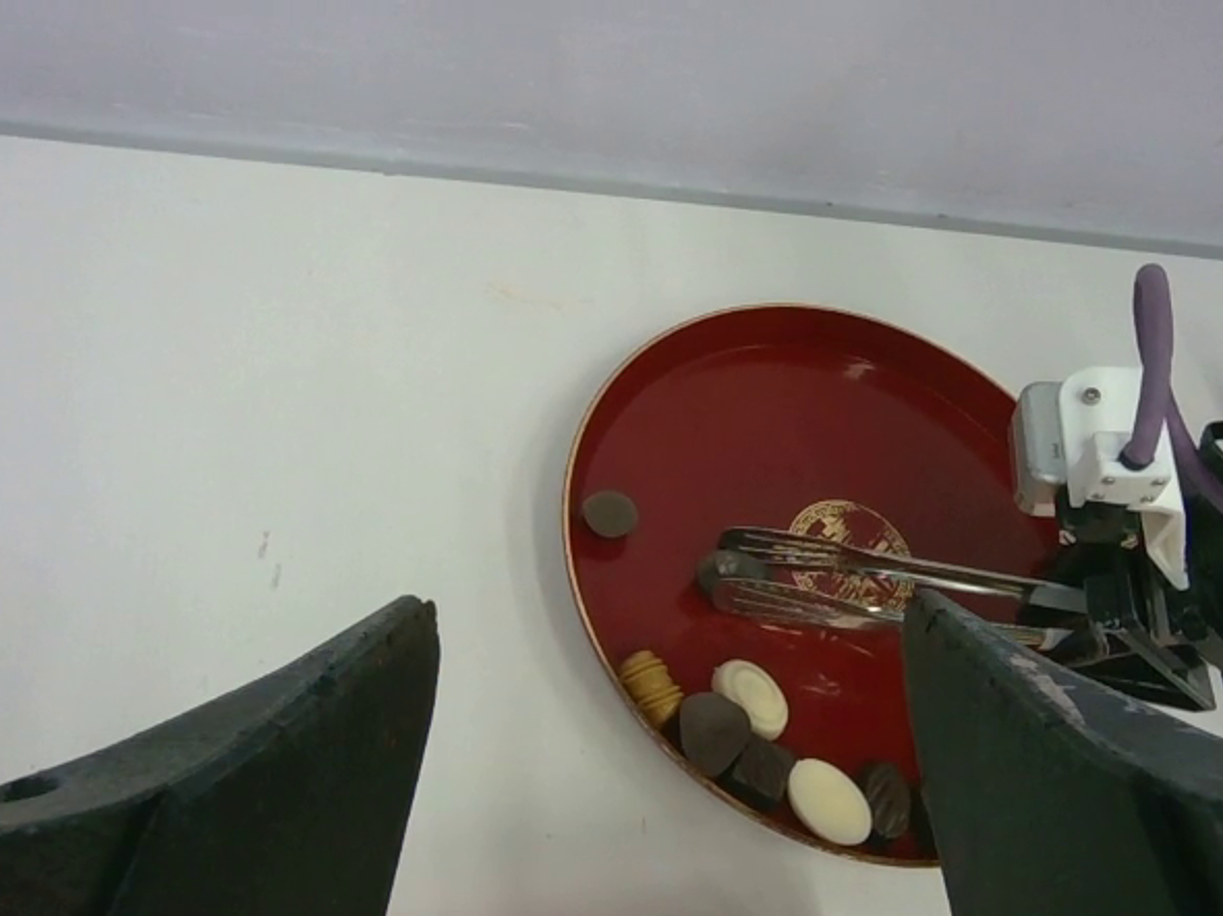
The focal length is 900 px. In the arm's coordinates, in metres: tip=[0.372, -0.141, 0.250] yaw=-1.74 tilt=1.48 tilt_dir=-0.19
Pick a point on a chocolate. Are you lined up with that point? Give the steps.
Chocolate: at (712, 720)
Spot straight below the gripper: (516, 889)
Offset right in the picture ≈ 0.072 m
Offset up in the picture ≈ 0.065 m
Picture right, in the arm's axes = (cos(yaw), sin(yaw)) = (cos(-1.74), sin(-1.74)) = (-0.168, -0.986)
Picture up, in the arm's axes = (-sin(yaw), cos(yaw)) = (0.986, -0.168)
Move = offset right × picture right + offset up × picture up = 0.072 × (-0.168, -0.986) + 0.065 × (0.986, -0.168) = (0.052, -0.082) m
Target = tip + move = (0.372, -0.141) + (0.052, -0.082) = (0.424, -0.223) m
Distance to move = √(0.052² + (-0.082)²) = 0.097 m
Lined up (within 0.02 m)? 0.097 ≥ 0.02, so no
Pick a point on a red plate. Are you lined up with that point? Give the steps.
Red plate: at (784, 419)
Spot straight below the gripper: (516, 889)
Offset right in the picture ≈ 0.122 m
Offset up in the picture ≈ 0.243 m
Picture right, in the arm's axes = (cos(yaw), sin(yaw)) = (cos(-1.74), sin(-1.74)) = (-0.168, -0.986)
Picture up, in the arm's axes = (-sin(yaw), cos(yaw)) = (0.986, -0.168)
Move = offset right × picture right + offset up × picture up = 0.122 × (-0.168, -0.986) + 0.243 × (0.986, -0.168) = (0.219, -0.161) m
Target = tip + move = (0.372, -0.141) + (0.219, -0.161) = (0.591, -0.302) m
Distance to move = √(0.219² + (-0.161)²) = 0.272 m
Lined up (within 0.02 m)? 0.272 ≥ 0.02, so no
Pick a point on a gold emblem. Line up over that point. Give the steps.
Gold emblem: at (844, 523)
Spot straight below the gripper: (516, 889)
Offset right in the picture ≈ 0.151 m
Offset up in the picture ≈ 0.182 m
Picture right, in the arm's axes = (cos(yaw), sin(yaw)) = (cos(-1.74), sin(-1.74)) = (-0.168, -0.986)
Picture up, in the arm's axes = (-sin(yaw), cos(yaw)) = (0.986, -0.168)
Move = offset right × picture right + offset up × picture up = 0.151 × (-0.168, -0.986) + 0.182 × (0.986, -0.168) = (0.154, -0.179) m
Target = tip + move = (0.372, -0.141) + (0.154, -0.179) = (0.526, -0.320) m
Distance to move = √(0.154² + (-0.179)²) = 0.236 m
Already lined up (within 0.02 m)? 0.236 ≥ 0.02, so no
